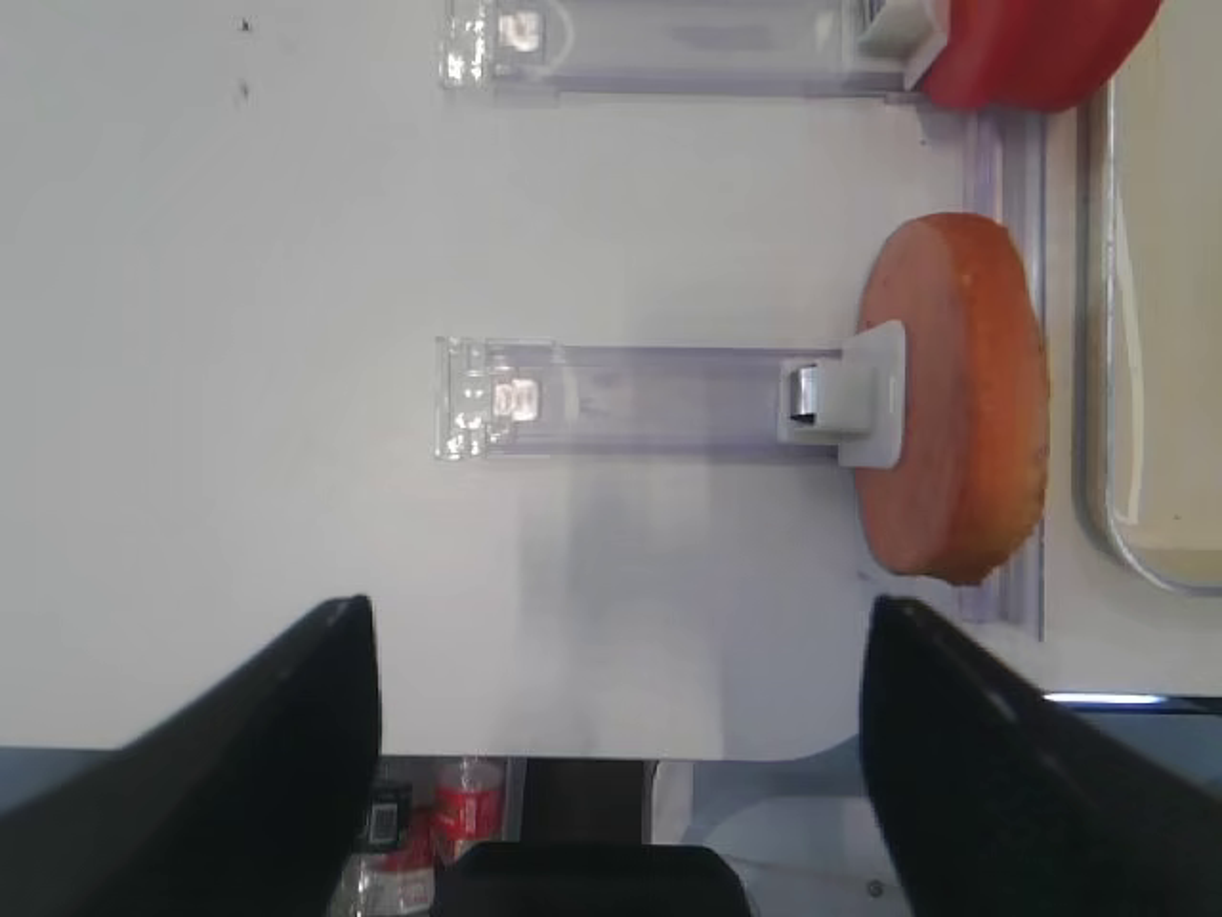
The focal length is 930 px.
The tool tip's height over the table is 17.2 centimeters.
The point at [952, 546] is 8.6 centimeters above the table.
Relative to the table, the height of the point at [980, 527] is 9.1 centimeters.
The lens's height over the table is 29.4 centimeters.
